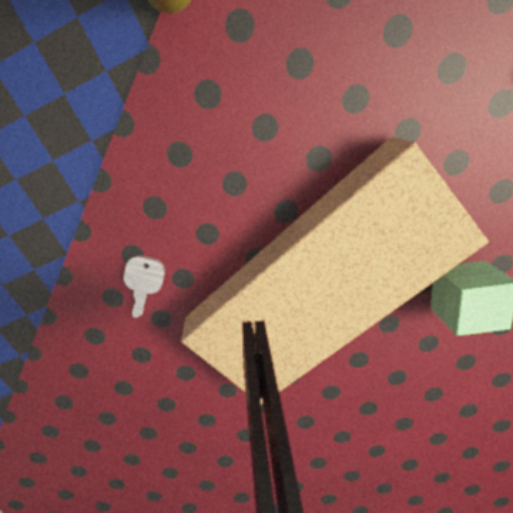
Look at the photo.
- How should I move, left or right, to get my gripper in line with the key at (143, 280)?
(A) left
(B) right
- (A)
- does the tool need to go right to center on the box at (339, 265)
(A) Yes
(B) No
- (A)
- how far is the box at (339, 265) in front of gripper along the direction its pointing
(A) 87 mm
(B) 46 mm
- (B)
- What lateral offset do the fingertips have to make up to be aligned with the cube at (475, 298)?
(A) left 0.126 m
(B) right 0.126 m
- (B)
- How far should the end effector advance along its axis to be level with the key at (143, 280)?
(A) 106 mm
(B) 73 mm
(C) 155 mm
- (B)
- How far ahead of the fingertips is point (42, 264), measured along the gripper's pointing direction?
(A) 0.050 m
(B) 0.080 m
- (B)
